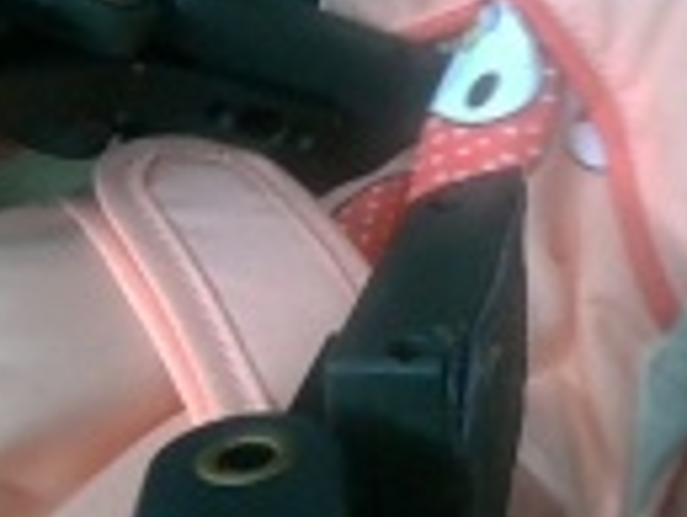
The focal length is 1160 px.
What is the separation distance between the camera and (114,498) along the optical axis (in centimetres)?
12.5

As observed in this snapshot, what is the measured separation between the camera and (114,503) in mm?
125

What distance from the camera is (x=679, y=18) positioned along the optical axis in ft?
0.416

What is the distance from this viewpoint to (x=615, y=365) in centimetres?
12.3

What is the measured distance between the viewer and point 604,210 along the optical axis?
12.5 centimetres

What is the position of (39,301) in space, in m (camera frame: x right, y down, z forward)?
(-0.035, 0.005, 0.151)

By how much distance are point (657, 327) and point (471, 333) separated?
51 mm

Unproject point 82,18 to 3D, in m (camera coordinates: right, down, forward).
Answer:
(-0.027, -0.025, 0.131)

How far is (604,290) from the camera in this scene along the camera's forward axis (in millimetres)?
124

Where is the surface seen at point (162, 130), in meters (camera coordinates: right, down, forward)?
(-0.021, -0.016, 0.153)

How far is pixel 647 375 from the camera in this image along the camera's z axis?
12.1 cm

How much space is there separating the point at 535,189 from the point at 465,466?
0.062 metres

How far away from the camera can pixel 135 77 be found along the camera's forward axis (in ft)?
0.463

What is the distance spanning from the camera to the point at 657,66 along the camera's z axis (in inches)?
4.97

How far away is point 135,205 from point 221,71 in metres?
0.019

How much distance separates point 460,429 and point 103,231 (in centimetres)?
8.8

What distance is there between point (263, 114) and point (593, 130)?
0.046 metres
